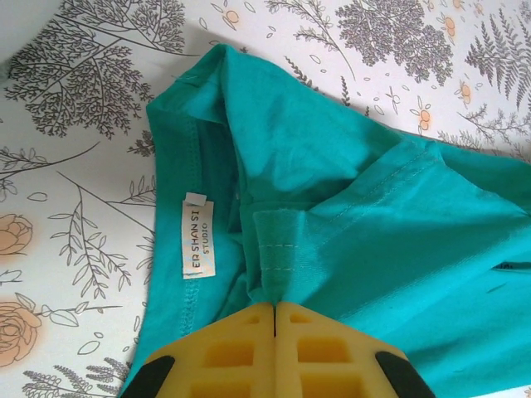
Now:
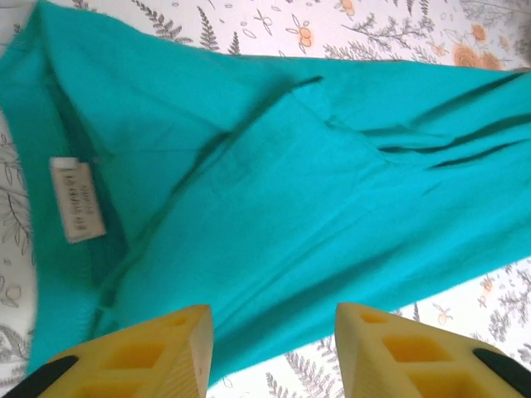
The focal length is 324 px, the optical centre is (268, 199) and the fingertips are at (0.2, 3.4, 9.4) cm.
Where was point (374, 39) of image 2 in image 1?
[482, 130]
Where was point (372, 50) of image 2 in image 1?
[477, 142]
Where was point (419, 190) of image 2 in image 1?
[485, 287]
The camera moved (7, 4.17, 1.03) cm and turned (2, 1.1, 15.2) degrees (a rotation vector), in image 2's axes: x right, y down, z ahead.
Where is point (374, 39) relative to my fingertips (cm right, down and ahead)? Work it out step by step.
Same point in image 1: (482, 130)
Lens distortion: small
Without the rotation = (482, 130) rotated by (-2, -1.1, -15.2) degrees = (448, 91)
Parallax in x = 448 - 374 = 74 px
Pixels from centre = 448 - 268 = 180 px
Depth = (focal length * move right - pixels from centre * move ahead) / parallax = (324 * 7 - 180 * 1.03) / 74 = (2268 - 185.4) / 74 = 2082.6 / 74 = 28.1 cm
Right of the camera ≈ 9.3 cm
Down from the camera ≈ -14.0 cm
From the fingertips = (right, down, depth) - fingertips = (9.3, -14.0, 28.1) - (0.2, 3.4, 9.4) = (9.1, -17.4, 18.7) cm
Would closing now pinch that exact spot? no
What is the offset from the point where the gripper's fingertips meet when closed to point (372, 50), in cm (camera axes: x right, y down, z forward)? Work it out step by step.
Same point in image 1: (477, 142)
Lens distortion: small
Without the rotation = (477, 142) rotated by (-2, -1.1, -15.2) degrees = (446, 103)
Parallax in x = 446 - 372 = 74 px
Pixels from centre = 446 - 268 = 178 px
Depth = (focal length * move right - pixels from centre * move ahead) / parallax = (324 * 7 - 178 * 1.03) / 74 = (2268 - 183.34) / 74 = 2084.66 / 74 = 28.2 cm
Right of the camera = (x - centre x) * depth / focal length = (372 - 268) * 28.2 / 324 = 9.1 cm
Down from the camera = (y - centre y) * depth / focal length = (50 - 199) * 28.2 / 324 = -13.0 cm
From the fingertips = (right, down, depth) - fingertips = (9.1, -13.0, 28.2) - (0.2, 3.4, 9.4) = (8.9, -16.4, 18.8) cm
Would closing now pinch that exact spot? no
